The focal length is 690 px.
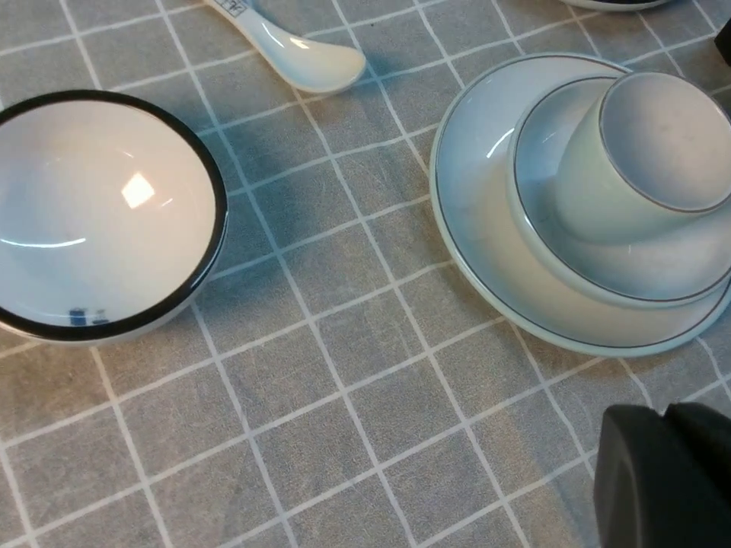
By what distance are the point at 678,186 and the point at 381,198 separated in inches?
5.78

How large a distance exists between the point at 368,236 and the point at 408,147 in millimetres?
62

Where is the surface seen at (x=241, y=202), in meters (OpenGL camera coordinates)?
(-0.064, 0.037, -0.357)

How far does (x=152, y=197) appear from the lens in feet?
1.040

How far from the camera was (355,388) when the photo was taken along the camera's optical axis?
1.089ft

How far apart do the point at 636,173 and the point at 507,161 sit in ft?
0.197

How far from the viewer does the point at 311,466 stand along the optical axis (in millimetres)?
316

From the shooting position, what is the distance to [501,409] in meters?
0.339

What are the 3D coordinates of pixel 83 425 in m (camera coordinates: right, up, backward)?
(-0.123, -0.066, -0.306)

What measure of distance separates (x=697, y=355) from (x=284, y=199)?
0.782ft

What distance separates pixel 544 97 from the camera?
34.9 centimetres

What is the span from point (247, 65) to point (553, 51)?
19.0cm

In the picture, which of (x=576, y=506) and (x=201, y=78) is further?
(x=201, y=78)

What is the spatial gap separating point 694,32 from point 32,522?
475 mm

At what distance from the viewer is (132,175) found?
31.9cm

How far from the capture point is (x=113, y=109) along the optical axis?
307mm

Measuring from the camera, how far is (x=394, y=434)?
32.7cm

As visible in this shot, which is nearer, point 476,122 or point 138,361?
point 138,361

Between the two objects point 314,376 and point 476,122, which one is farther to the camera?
point 476,122

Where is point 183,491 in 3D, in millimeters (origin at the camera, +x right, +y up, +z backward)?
(-79, -95, -303)

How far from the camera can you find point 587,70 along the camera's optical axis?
40.1 cm
